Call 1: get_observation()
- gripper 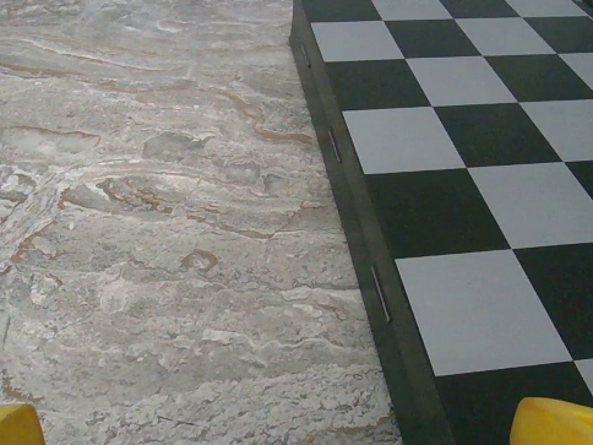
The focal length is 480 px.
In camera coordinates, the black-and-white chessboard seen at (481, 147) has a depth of 19.4 cm.
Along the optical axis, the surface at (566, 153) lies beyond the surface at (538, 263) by 3.9 cm.
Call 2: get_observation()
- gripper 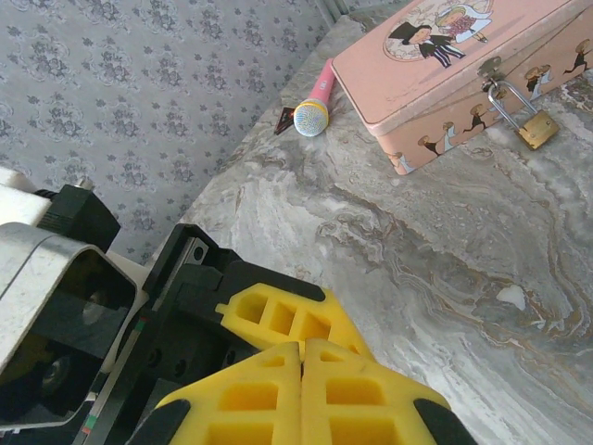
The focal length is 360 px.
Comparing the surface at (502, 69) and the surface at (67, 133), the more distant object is the surface at (67, 133).
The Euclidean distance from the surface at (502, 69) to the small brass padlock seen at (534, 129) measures 6.5 cm.
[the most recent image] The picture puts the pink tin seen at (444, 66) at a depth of 35.2 cm.
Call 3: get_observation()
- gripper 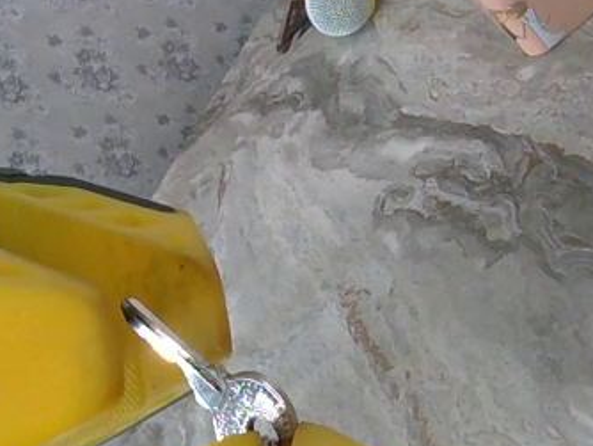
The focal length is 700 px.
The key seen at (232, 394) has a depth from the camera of 9.7 cm.
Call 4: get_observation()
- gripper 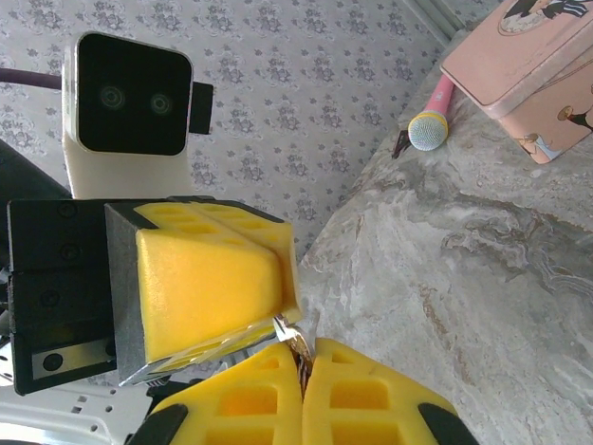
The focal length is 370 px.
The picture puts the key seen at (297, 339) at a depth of 8.8 cm.
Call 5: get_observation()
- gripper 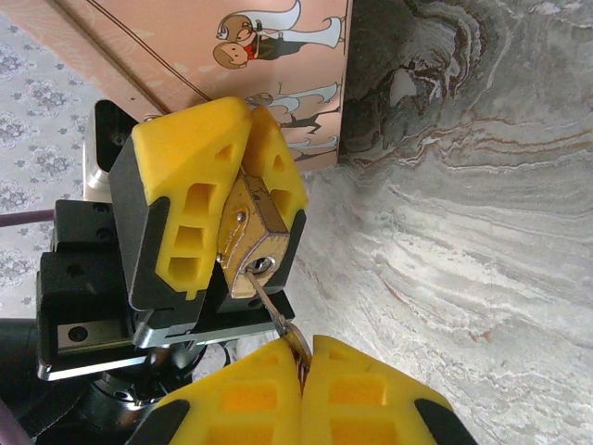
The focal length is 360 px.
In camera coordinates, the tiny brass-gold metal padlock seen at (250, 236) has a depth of 10.2 cm.
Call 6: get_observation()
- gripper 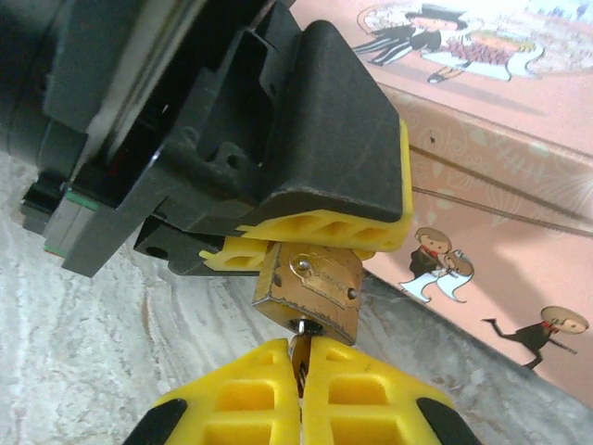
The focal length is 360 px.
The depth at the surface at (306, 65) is 8.8 cm.
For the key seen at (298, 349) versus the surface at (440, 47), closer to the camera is the key seen at (298, 349).
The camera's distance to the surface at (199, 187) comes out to 6.2 cm.
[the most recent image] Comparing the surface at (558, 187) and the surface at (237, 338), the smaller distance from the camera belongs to the surface at (558, 187).
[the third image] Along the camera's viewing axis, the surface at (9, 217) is 12.7 cm out.
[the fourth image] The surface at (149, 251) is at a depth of 9.2 cm.
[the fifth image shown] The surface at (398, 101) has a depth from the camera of 19.2 cm.
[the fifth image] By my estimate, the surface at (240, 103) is 11.1 cm from the camera.
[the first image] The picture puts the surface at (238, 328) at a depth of 17.8 cm.
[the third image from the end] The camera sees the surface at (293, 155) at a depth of 69.6 cm.
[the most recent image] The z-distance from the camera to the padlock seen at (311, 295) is 9.0 cm.
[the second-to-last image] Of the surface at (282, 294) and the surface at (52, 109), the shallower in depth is the surface at (282, 294).
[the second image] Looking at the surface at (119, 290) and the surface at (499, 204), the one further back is the surface at (499, 204).
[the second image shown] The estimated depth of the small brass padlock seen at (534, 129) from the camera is 33.6 cm.
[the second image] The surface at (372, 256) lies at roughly 38.4 cm from the camera.
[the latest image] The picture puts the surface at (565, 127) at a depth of 10.6 cm.
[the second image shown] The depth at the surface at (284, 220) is 49.3 cm.
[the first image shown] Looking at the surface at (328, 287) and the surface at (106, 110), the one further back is the surface at (106, 110).
